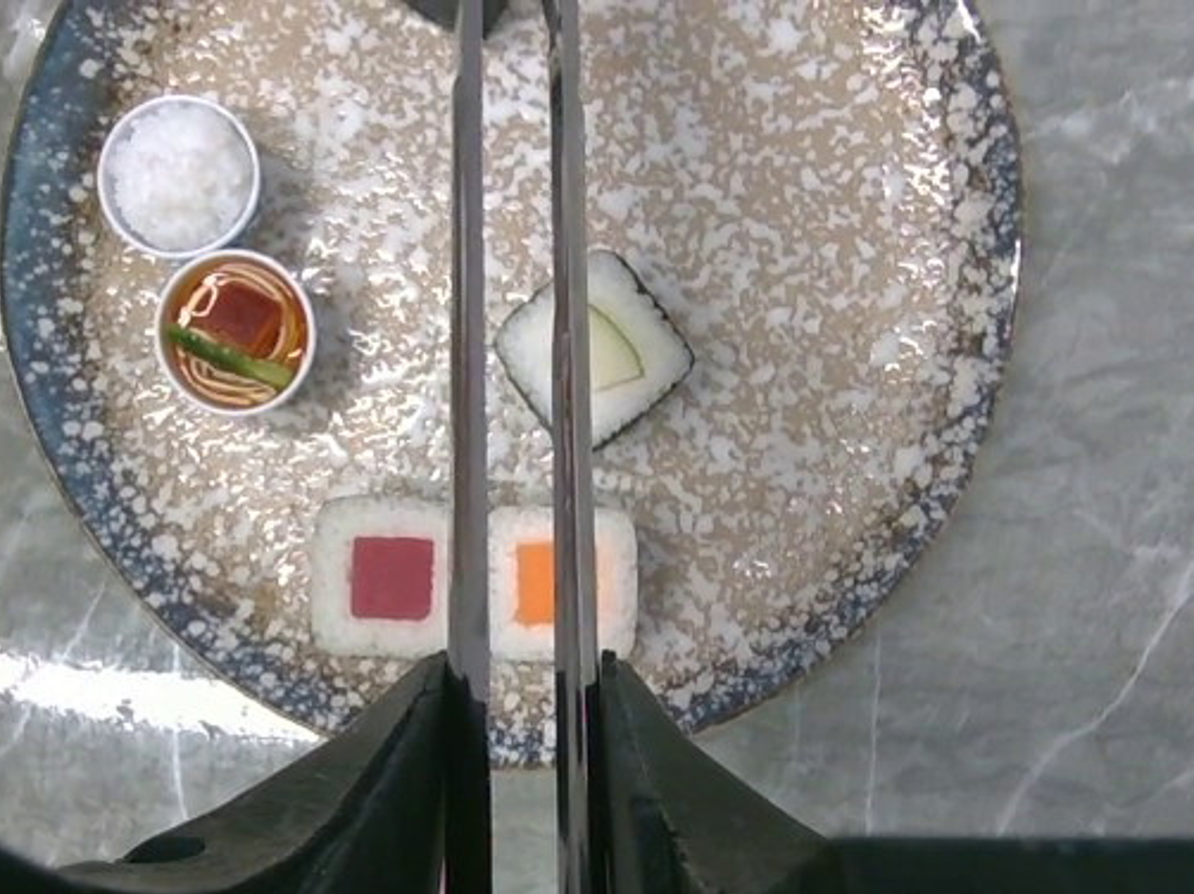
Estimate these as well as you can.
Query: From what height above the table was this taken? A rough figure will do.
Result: The lens's height over the table is 27 cm.
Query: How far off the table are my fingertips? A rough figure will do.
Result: The fingertips are 12 cm off the table.
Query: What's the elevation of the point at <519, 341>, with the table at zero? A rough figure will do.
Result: Measured up from the table, the point at <519, 341> is at 3 cm.
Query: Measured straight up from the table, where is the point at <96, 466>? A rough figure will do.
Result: The point at <96, 466> is 2 cm above the table.
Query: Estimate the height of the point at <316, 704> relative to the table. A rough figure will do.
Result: Measured up from the table, the point at <316, 704> is at 2 cm.
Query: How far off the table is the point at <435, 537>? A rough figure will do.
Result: Measured up from the table, the point at <435, 537> is at 3 cm.
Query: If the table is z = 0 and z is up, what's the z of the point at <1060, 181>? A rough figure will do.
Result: Relative to the table, the height of the point at <1060, 181> is 0 cm.
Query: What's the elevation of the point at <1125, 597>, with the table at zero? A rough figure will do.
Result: Measured up from the table, the point at <1125, 597> is at 0 cm.
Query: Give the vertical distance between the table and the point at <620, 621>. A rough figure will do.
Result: Measured up from the table, the point at <620, 621> is at 3 cm.
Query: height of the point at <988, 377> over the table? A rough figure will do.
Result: The point at <988, 377> is 2 cm above the table.
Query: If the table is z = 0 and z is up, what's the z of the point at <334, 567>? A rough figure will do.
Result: Measured up from the table, the point at <334, 567> is at 4 cm.
